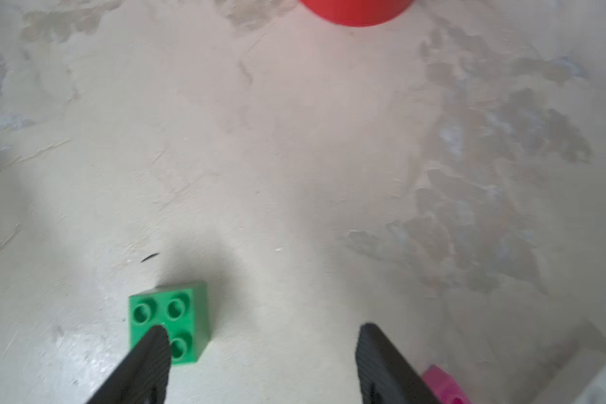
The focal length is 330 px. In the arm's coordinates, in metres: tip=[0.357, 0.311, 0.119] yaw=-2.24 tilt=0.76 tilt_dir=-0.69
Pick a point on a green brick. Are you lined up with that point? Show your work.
Green brick: at (172, 306)
Going straight down, the gripper lands at: (262, 307)
Gap right in the picture ~ -0.045 m
Gap up in the picture ~ 0.004 m
Picture right, in the arm's axes = (cos(yaw), sin(yaw)) = (cos(-2.24), sin(-2.24)) = (-0.620, -0.784)
Picture up, in the arm's axes = (-sin(yaw), cos(yaw)) = (0.784, -0.620)
Move = gap right * picture right + gap up * picture up = -0.045 * (-0.620, -0.784) + 0.004 * (0.784, -0.620) = (0.031, 0.033) m
Target = tip + move = (0.357, 0.311) + (0.031, 0.033) = (0.388, 0.344) m
Distance to move = sqrt(0.031**2 + 0.033**2) = 0.045 m
Lined up (within 0.02 m)? 0.045 >= 0.02, so no
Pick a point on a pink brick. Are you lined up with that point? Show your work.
Pink brick: at (441, 384)
Going straight down, the gripper lands at: (262, 307)
Gap right in the picture ~ 0.094 m
Gap up in the picture ~ -0.032 m
Picture right, in the arm's axes = (cos(yaw), sin(yaw)) = (cos(-2.24), sin(-2.24)) = (-0.620, -0.784)
Picture up, in the arm's axes = (-sin(yaw), cos(yaw)) = (0.784, -0.620)
Move = gap right * picture right + gap up * picture up = 0.094 * (-0.620, -0.784) + (-0.032) * (0.784, -0.620) = (-0.083, -0.054) m
Target = tip + move = (0.357, 0.311) + (-0.083, -0.054) = (0.274, 0.257) m
Distance to move = sqrt((-0.083)**2 + (-0.054)**2) = 0.099 m
Lined up (within 0.02 m)? 0.099 >= 0.02, so no
